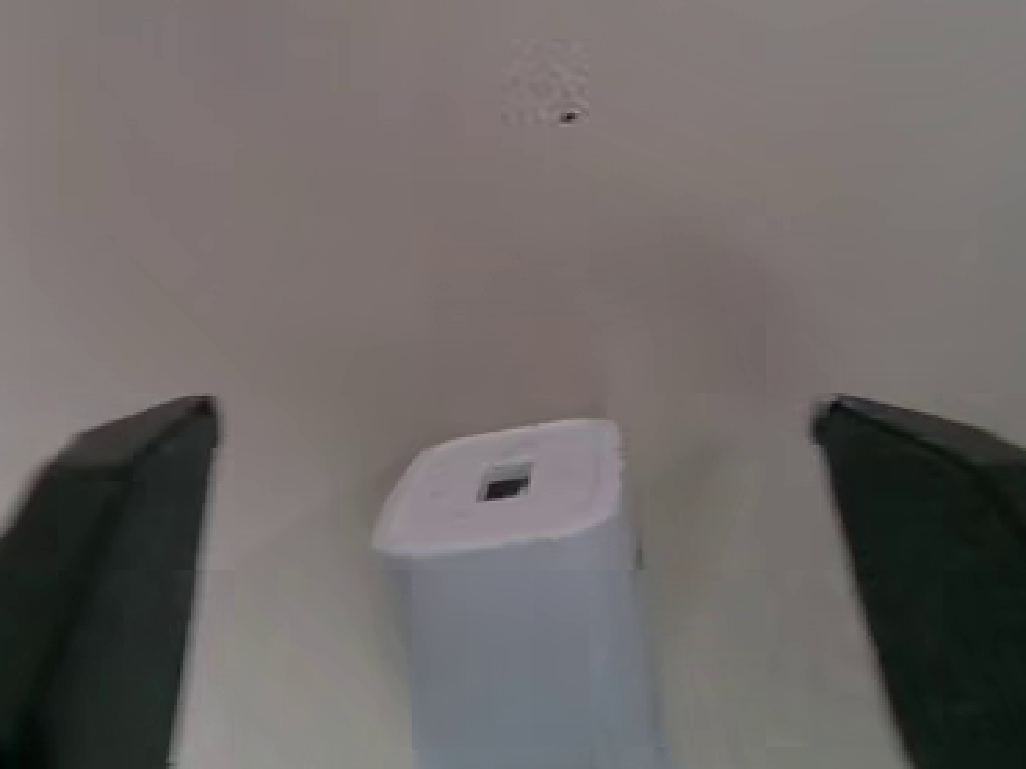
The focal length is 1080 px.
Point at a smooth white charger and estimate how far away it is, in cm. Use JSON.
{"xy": [529, 654], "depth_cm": 9.8}
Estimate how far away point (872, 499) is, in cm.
9.5
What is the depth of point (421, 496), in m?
0.110
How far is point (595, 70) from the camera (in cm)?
12.0
